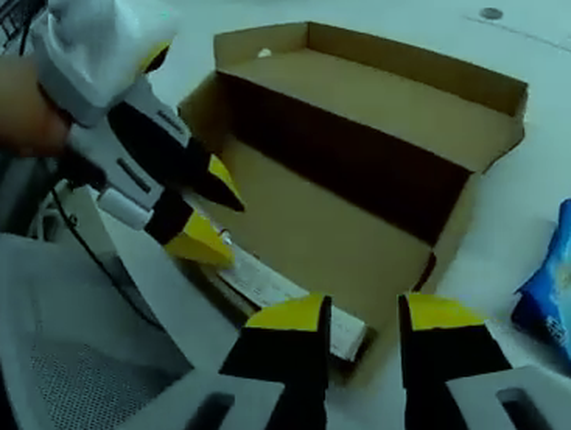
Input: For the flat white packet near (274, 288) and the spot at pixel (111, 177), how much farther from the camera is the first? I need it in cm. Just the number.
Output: 6.1
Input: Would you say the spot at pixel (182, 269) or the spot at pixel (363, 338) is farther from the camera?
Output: spot at pixel (182, 269)
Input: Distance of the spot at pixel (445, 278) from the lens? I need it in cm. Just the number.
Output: 24.1
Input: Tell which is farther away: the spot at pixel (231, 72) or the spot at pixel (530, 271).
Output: spot at pixel (231, 72)
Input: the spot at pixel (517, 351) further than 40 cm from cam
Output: no
